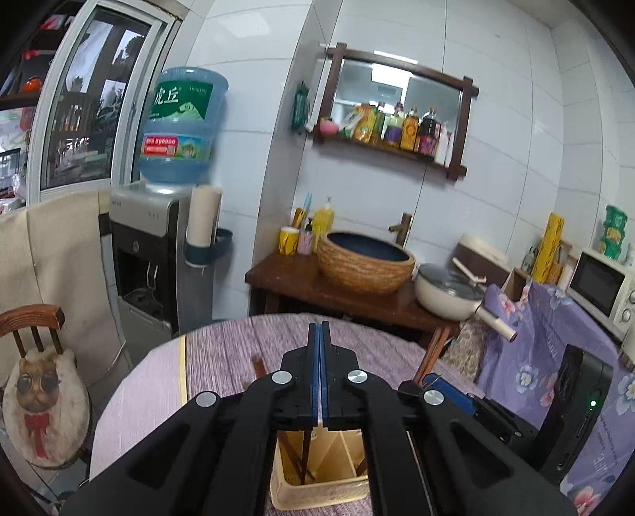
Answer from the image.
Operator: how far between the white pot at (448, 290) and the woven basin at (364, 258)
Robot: 0.30m
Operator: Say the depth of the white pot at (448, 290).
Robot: 0.72m
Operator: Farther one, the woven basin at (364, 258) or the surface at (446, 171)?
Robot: the surface at (446, 171)
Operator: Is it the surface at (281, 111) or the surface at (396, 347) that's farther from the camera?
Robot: the surface at (281, 111)
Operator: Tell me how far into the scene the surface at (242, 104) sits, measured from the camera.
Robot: 0.68m
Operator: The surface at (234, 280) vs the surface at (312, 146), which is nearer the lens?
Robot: the surface at (234, 280)
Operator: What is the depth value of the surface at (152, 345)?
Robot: 0.73m
